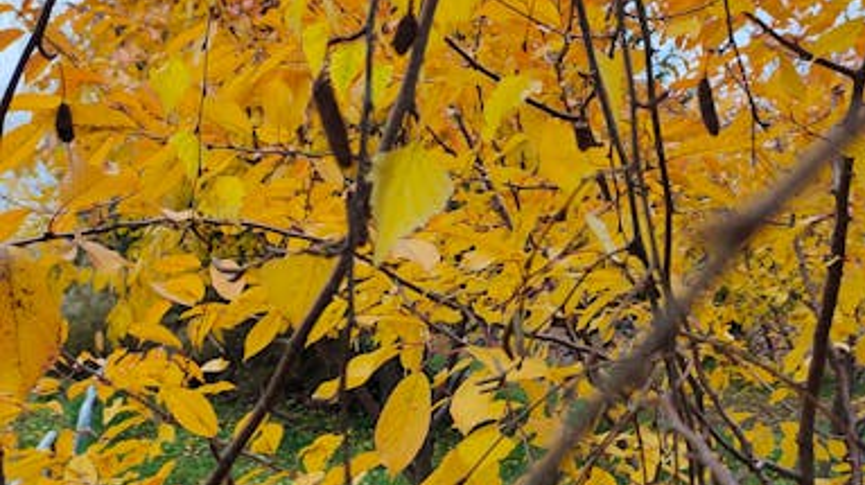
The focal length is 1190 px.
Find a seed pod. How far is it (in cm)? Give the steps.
Location: (333, 120)
Endpoints: (319, 75), (346, 168)
Size in the image = sqrt((346 - 319)^2 + (168 - 75)^2) = 97 px
Physical size: about 3.1 cm
Depth = focal length * physical size / size in the image = 1190 * 3.1 / 97 = 38.0 cm
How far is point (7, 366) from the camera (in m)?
0.45
